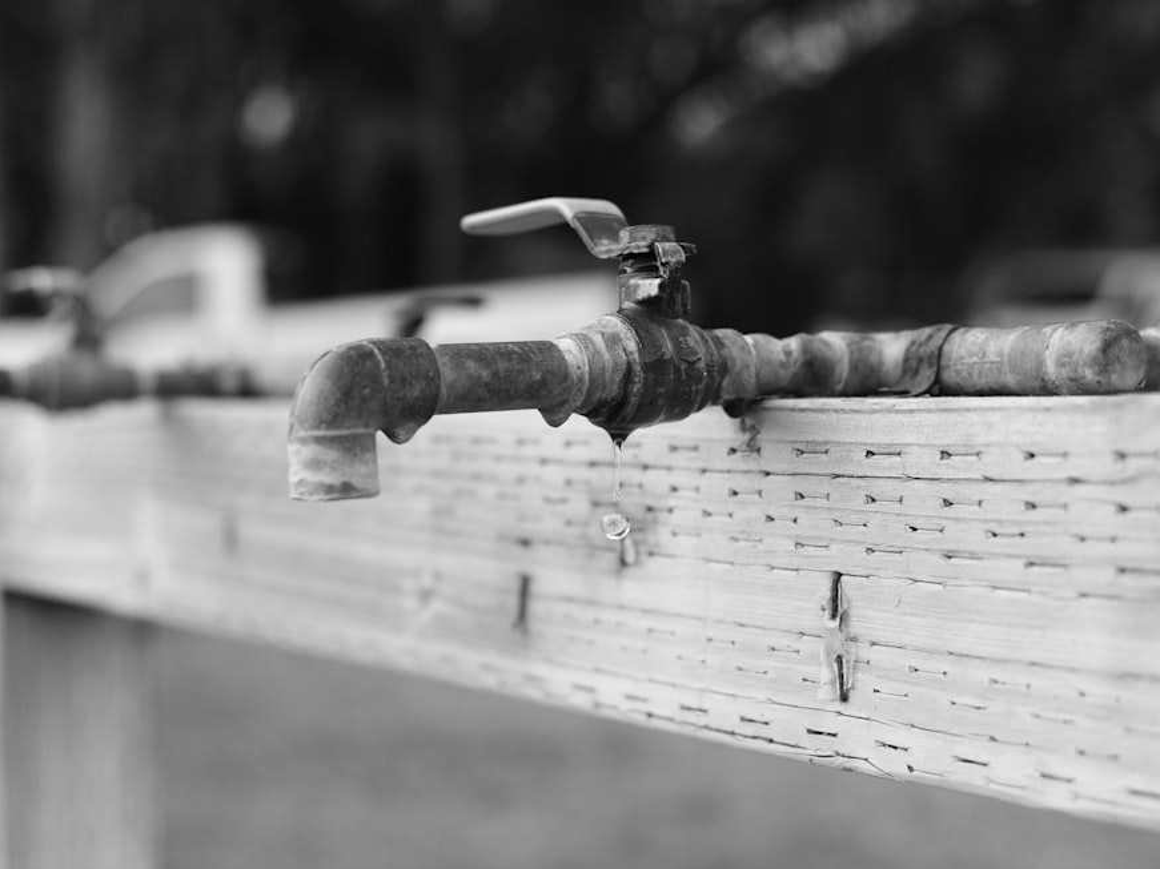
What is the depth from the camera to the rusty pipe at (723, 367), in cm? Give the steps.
Opposite edges: (286, 459), (1159, 335)
Physical size across the view ≈ 27.8 cm
Size in the image = √((1159 - 286)² + (459 - 335)²) = 882 px
Focal length ≈ 3370 px
Depth = focal length · physical size / size in the image = 3370 · 27.8 / 882 = 106.2 cm
